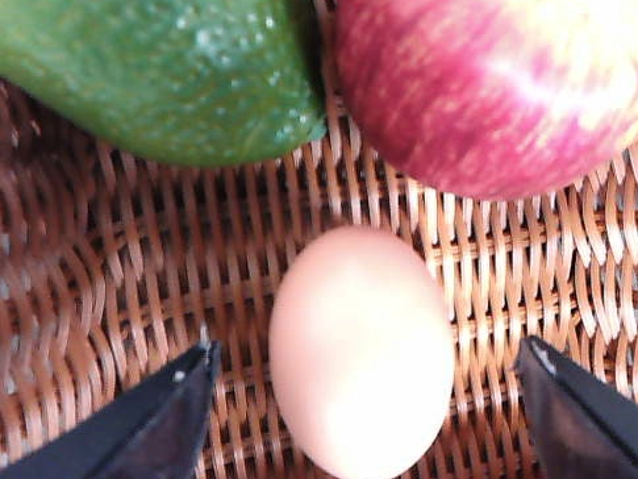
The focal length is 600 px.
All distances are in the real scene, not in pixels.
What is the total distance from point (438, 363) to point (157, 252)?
76 mm

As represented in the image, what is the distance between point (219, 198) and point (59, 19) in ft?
0.221

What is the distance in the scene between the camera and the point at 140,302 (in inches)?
6.33

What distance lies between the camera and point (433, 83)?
0.308 ft

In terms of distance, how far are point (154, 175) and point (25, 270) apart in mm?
36

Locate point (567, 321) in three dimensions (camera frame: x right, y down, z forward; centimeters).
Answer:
(7.2, 2.4, 17.0)

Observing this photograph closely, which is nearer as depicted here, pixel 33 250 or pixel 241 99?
pixel 241 99

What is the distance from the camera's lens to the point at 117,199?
156 mm

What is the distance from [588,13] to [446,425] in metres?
0.121

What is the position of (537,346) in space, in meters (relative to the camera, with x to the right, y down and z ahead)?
(0.043, 0.021, 0.116)

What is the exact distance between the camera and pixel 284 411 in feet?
0.462

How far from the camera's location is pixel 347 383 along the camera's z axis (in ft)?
0.419

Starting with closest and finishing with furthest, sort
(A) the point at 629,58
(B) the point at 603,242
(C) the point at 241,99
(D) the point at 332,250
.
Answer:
(A) the point at 629,58 → (C) the point at 241,99 → (D) the point at 332,250 → (B) the point at 603,242

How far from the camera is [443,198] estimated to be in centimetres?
16.2

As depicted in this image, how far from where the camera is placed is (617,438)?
0.273 ft

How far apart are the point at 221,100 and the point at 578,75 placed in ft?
0.201

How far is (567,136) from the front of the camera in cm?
9.4

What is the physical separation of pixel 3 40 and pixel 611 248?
0.144 metres

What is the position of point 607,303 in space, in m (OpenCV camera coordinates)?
(0.079, 0.018, 0.160)

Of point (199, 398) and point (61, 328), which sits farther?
point (61, 328)

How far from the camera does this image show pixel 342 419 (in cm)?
13.0

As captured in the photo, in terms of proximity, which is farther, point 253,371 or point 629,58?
point 253,371

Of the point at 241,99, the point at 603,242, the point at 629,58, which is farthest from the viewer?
the point at 603,242
